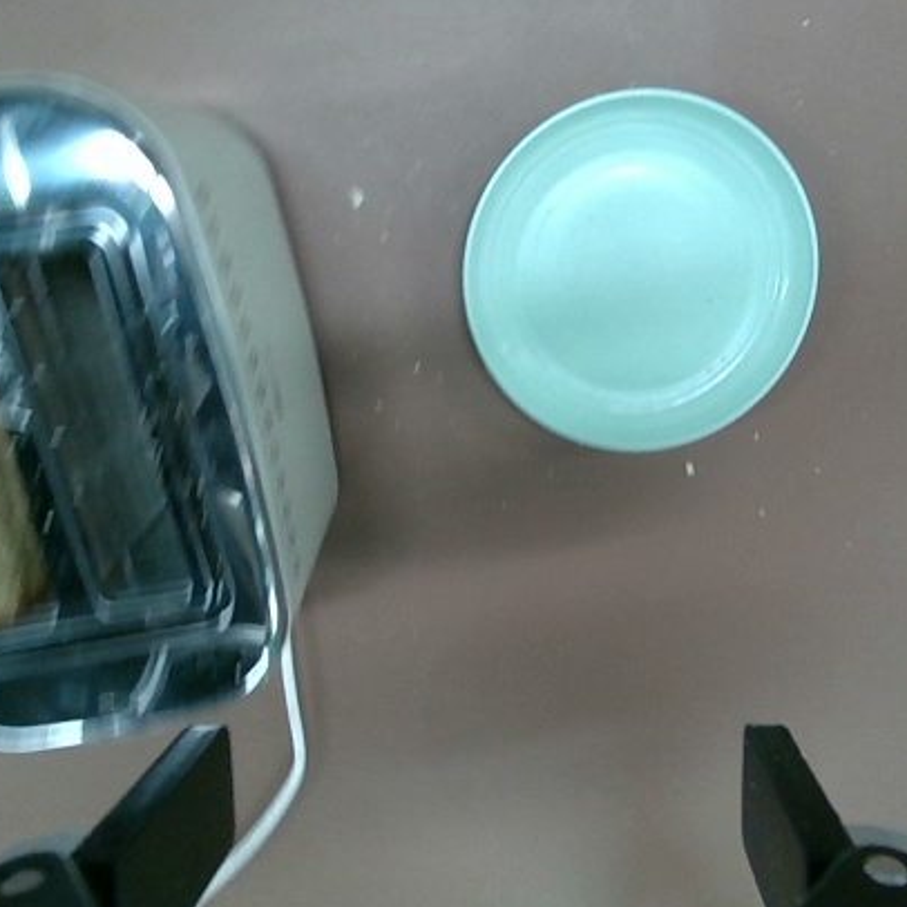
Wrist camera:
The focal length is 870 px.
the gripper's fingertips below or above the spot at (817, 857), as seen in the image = above
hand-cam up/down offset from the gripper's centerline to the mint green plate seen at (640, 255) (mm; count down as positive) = -124
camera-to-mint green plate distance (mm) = 494
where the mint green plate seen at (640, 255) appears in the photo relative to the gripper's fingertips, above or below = above
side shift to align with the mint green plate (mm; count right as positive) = +63
